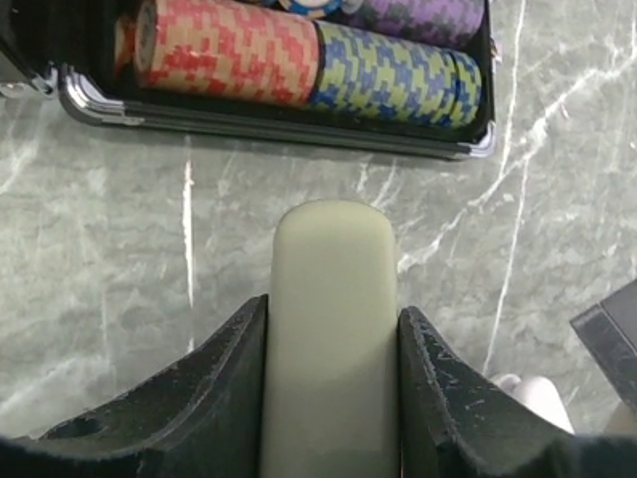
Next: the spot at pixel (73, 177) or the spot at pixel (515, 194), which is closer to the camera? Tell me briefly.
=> The spot at pixel (73, 177), by the look of it.
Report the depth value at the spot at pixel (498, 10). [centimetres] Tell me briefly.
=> The camera is 38.7 cm from the spot at pixel (498, 10).
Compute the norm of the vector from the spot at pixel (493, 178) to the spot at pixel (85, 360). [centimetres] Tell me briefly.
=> ~24.5 cm
